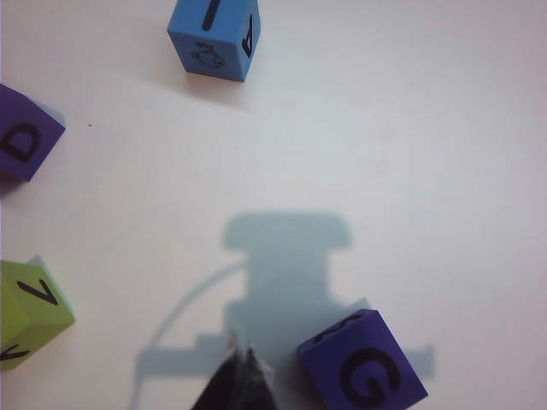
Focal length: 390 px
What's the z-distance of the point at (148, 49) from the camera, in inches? The z-distance from the camera to the point at (148, 49) is 12.8 inches.
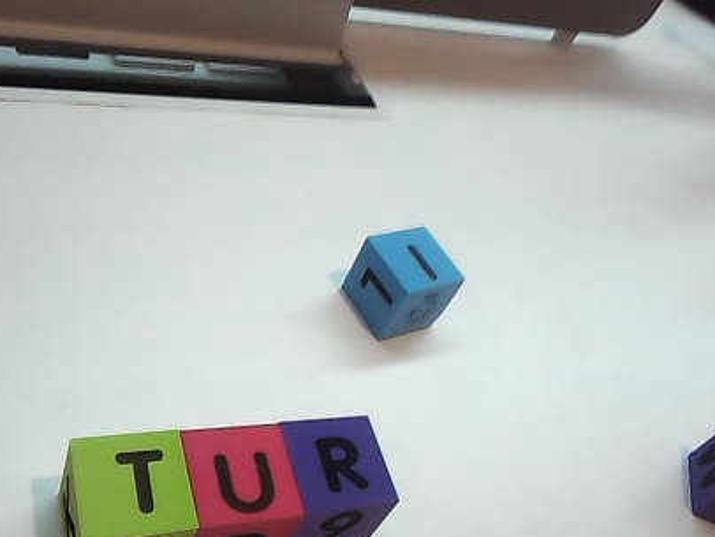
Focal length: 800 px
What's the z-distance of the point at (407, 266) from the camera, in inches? The z-distance from the camera to the point at (407, 266) is 20.3 inches.
